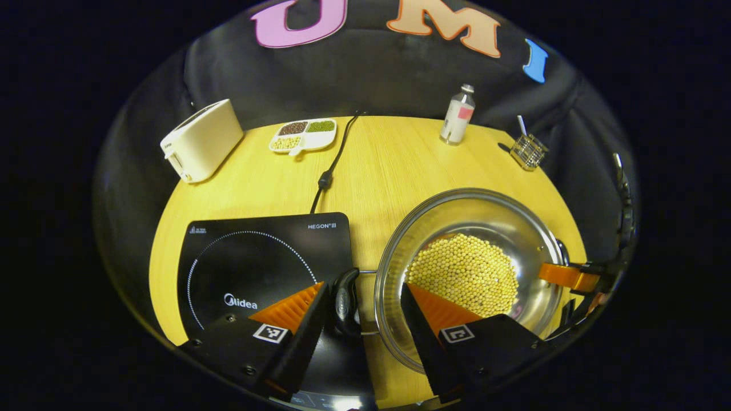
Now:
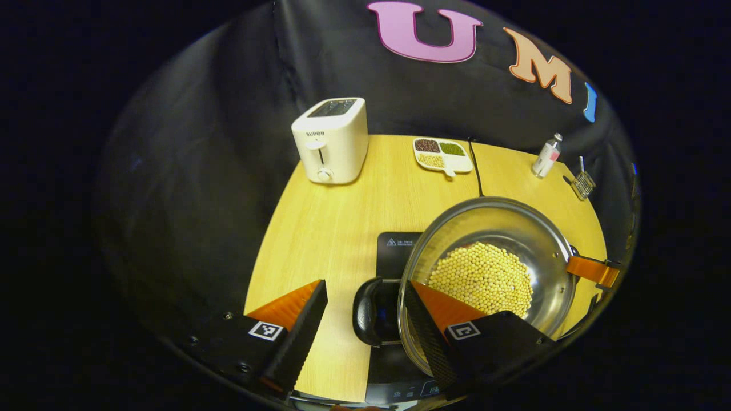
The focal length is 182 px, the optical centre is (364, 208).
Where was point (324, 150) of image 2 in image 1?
[177, 157]
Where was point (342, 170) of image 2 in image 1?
[197, 170]
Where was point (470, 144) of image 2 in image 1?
[355, 118]
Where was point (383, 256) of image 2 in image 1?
[187, 240]
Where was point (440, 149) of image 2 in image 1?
[304, 130]
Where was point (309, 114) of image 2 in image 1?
[179, 127]
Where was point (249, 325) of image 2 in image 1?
on the gripper
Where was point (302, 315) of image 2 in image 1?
on the gripper
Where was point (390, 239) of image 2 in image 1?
[194, 226]
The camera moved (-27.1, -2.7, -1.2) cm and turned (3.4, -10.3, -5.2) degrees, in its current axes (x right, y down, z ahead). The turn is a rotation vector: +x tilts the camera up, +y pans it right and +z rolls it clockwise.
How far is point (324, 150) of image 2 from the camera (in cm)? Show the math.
Same point in image 1: (177, 157)
Lens distortion: too large to triangulate
Estimated depth ≈ 30.5 cm
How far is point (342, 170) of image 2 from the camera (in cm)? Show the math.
Same point in image 1: (197, 170)
Lens distortion: too large to triangulate
Estimated depth ≈ 35.0 cm
